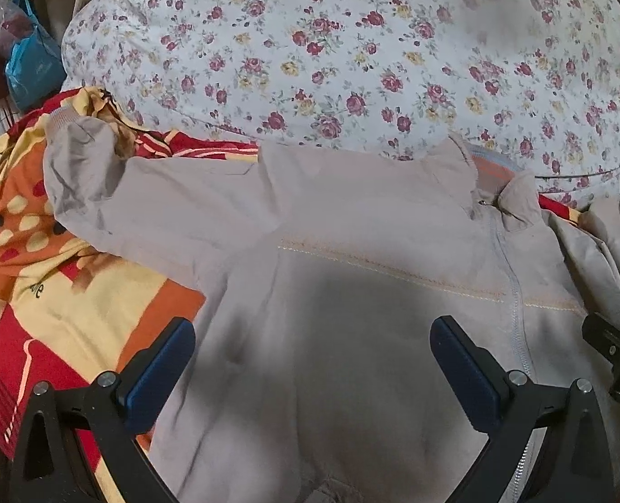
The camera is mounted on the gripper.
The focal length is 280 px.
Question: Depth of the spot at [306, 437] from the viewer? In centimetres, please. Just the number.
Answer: 12.3

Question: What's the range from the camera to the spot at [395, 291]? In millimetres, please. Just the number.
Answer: 188

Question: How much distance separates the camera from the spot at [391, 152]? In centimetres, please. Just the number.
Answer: 35.1

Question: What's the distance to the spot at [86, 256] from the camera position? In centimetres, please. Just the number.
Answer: 23.6

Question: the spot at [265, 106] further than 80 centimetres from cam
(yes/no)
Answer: No.

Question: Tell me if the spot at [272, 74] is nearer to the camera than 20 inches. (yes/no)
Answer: Yes.

